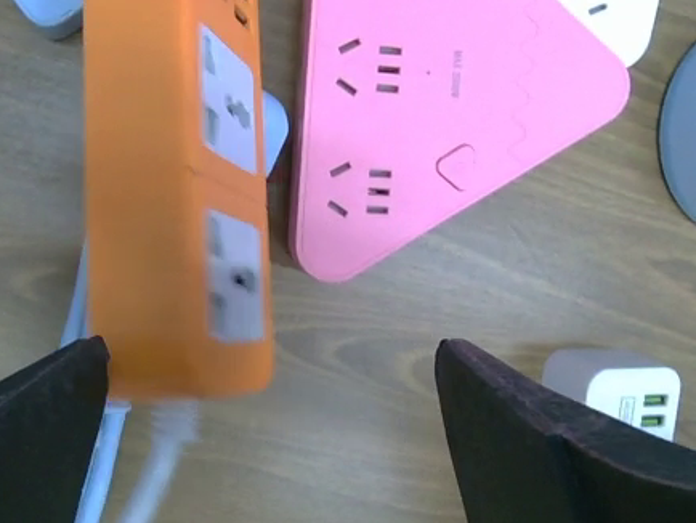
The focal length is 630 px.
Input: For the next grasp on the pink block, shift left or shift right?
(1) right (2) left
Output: (1) right
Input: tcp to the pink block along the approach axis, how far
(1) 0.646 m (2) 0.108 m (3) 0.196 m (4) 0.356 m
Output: (2) 0.108 m
